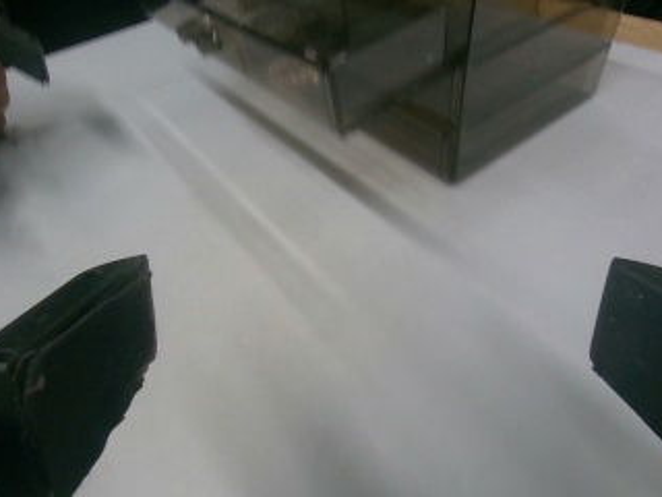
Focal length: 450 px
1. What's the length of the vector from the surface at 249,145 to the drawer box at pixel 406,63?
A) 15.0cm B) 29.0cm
A
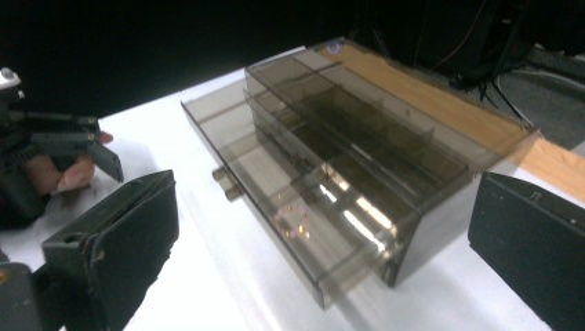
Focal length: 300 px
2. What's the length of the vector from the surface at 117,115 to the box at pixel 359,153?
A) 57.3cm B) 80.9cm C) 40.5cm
C
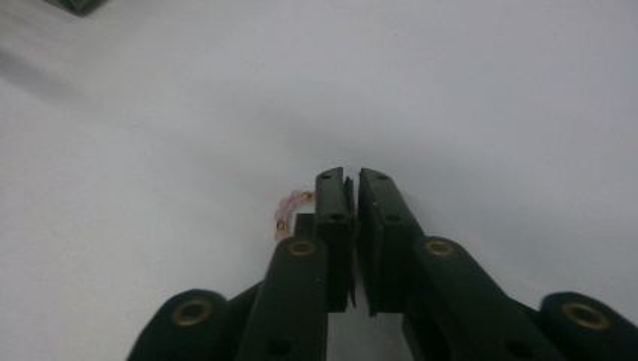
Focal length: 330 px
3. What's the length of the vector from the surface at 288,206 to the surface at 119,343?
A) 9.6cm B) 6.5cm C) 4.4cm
B
